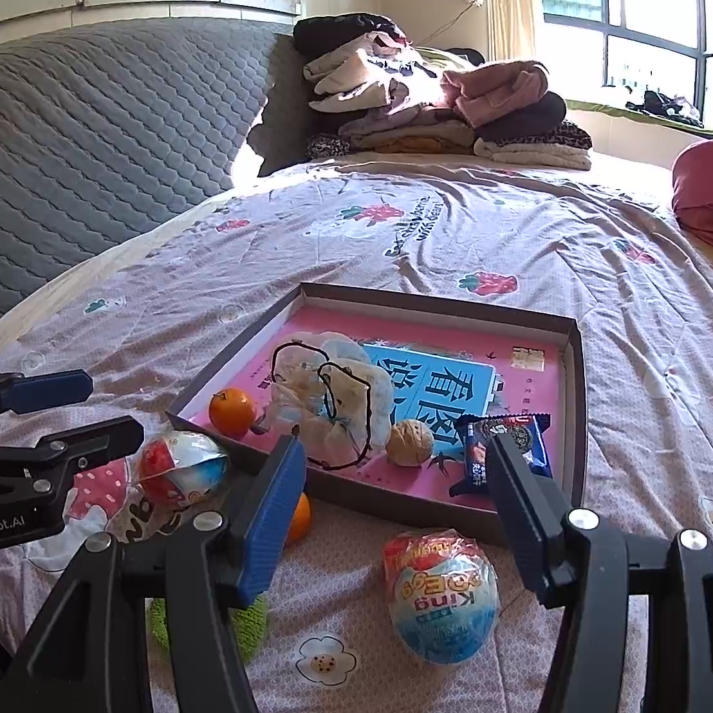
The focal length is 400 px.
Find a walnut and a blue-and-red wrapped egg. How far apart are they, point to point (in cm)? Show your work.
Walnut: at (410, 443), depth: about 24.7 cm
Blue-and-red wrapped egg: at (443, 596), depth: about 14.6 cm
Gap across the image: about 4.8 cm
Depth gap = 24.7 - 14.6 = 10.1 cm
Straight-line distance = sqrt(gap across the image^2 + depth gap^2) = sqrt(4.8^2 + 10.1^2) = 11.2 cm
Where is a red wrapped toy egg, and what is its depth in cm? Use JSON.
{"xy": [182, 468], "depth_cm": 21.0}
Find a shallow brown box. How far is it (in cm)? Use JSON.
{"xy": [580, 406], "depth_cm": 26.9}
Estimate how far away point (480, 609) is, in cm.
14.4
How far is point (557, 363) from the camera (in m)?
0.34
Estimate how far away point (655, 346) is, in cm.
35.4
